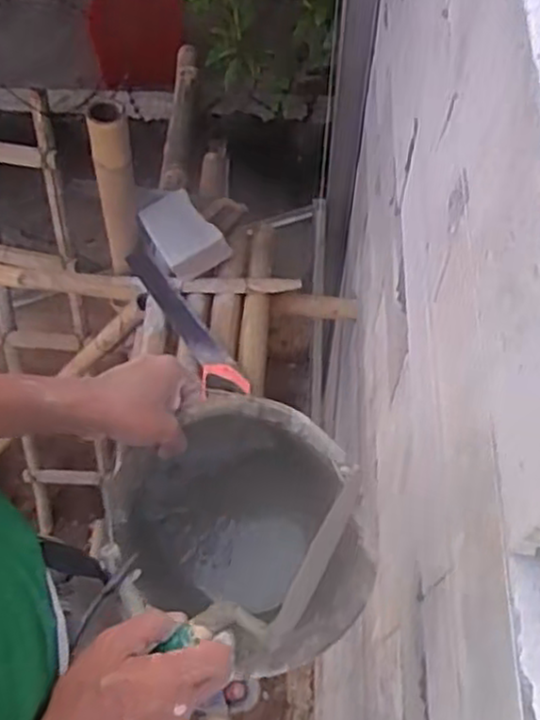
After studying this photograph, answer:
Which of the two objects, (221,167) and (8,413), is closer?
(8,413)

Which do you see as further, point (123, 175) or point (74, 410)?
point (123, 175)

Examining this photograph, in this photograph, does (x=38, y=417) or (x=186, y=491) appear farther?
(x=186, y=491)

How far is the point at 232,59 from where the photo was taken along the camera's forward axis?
1929mm

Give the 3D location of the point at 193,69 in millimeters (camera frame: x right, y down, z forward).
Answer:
(-238, -905, 2211)

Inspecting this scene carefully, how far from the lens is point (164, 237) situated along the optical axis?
1.85 m

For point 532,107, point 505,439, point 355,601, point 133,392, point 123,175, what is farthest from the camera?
point 123,175

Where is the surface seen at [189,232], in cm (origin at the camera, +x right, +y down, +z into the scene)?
(-20.4, -32.5, 182.4)

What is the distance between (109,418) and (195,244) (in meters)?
1.28

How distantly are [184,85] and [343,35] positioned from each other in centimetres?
65.6

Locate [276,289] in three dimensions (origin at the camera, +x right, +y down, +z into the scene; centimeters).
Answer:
(1.6, -18.0, 183.6)

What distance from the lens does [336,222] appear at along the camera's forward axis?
209.6cm

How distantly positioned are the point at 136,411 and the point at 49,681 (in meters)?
0.21

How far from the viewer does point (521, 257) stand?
50.7 centimetres

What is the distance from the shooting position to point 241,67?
6.253 feet

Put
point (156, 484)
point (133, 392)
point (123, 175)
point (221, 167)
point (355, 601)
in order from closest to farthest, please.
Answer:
point (133, 392)
point (355, 601)
point (156, 484)
point (123, 175)
point (221, 167)

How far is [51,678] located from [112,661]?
4.3cm

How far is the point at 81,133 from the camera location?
2.29 meters

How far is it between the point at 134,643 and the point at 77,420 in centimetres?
17.3

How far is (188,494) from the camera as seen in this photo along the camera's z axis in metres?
0.85

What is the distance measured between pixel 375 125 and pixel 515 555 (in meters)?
1.21

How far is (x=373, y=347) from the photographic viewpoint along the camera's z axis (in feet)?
5.12

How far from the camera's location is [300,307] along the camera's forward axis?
77.67 inches
